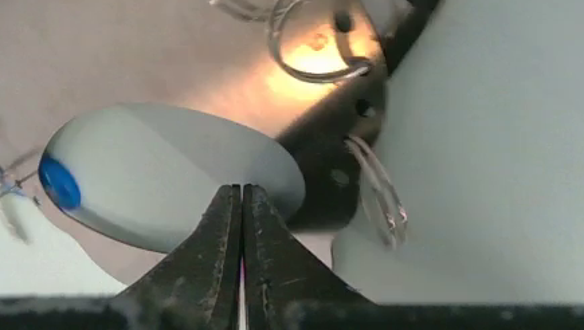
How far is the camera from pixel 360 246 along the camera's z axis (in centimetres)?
13.6

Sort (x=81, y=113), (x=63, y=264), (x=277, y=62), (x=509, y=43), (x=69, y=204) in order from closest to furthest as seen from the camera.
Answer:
(x=509, y=43) < (x=277, y=62) < (x=81, y=113) < (x=69, y=204) < (x=63, y=264)

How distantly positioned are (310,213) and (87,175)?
0.09 metres

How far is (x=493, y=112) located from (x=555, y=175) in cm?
1.5

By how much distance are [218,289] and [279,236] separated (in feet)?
0.09

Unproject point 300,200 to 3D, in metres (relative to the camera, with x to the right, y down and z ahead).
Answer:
(0.002, 0.008, 0.139)

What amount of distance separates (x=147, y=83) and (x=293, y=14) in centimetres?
5.0

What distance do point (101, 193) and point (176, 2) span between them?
0.09 metres

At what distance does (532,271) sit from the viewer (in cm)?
11.4

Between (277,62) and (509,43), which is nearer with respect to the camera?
(509,43)

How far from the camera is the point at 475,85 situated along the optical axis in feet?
0.33

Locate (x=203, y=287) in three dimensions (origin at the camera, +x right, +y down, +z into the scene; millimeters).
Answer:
(-13, 18, 83)

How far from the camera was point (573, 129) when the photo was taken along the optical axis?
96 millimetres

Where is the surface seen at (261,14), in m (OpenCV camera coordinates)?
(-0.006, -0.031, 0.117)

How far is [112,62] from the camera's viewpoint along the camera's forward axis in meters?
0.15

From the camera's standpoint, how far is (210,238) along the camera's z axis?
0.345 feet

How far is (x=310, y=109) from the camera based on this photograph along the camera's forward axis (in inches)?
4.83

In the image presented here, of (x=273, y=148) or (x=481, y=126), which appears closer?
(x=481, y=126)

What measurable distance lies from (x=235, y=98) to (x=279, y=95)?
0.042ft

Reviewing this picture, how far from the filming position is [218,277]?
88mm

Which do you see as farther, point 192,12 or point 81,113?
point 81,113

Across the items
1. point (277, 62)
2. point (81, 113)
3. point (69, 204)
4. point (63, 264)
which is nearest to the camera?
point (277, 62)

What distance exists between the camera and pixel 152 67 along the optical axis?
0.464ft
